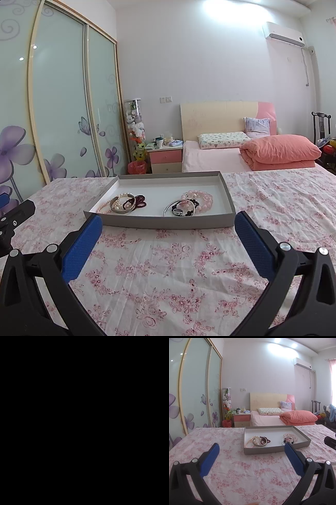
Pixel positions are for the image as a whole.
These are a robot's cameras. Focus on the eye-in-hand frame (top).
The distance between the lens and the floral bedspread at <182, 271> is 0.20 m.
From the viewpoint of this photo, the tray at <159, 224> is 0.29 m away.
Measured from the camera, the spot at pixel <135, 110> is 2.09 m away.
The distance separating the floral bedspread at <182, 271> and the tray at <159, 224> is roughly 0.11 m.
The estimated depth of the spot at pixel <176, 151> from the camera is 2.06 m.
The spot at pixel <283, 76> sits 1.77 m from the camera.
